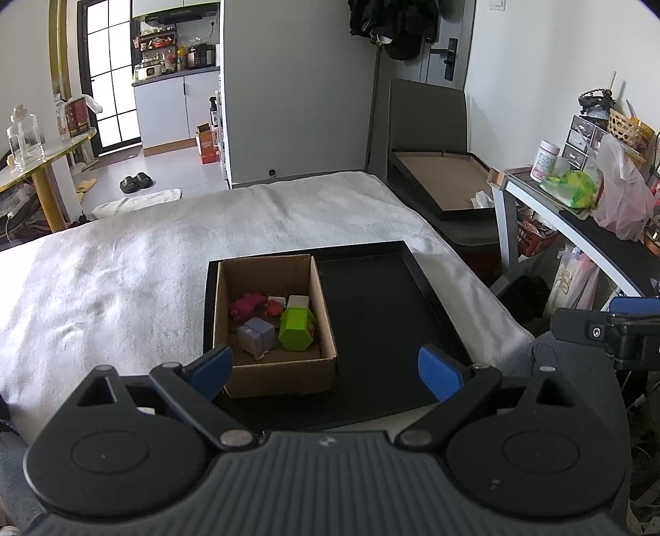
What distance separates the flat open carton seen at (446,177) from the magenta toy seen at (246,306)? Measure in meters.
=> 0.849
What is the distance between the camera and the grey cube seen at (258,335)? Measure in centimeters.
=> 43.5
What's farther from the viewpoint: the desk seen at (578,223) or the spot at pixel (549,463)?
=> desk seen at (578,223)
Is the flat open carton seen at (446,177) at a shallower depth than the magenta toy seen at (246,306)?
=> No
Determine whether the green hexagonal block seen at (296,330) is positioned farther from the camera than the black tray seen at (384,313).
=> No
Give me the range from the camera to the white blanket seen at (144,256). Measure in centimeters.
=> 65.8
